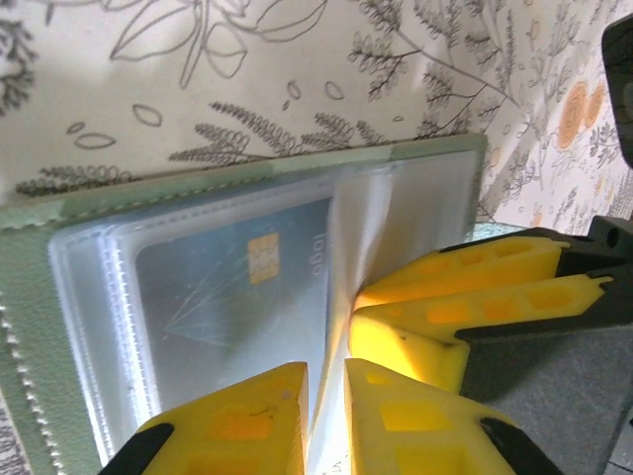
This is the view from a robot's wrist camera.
To center on the blue-grey chip card at (232,287), the arm must translate left.
From the lens, the blue-grey chip card at (232,287) is about 0.084 m away.
The up/down move of the end effector in its own frame that lines it up with the blue-grey chip card at (232,287) is 0.026 m up.
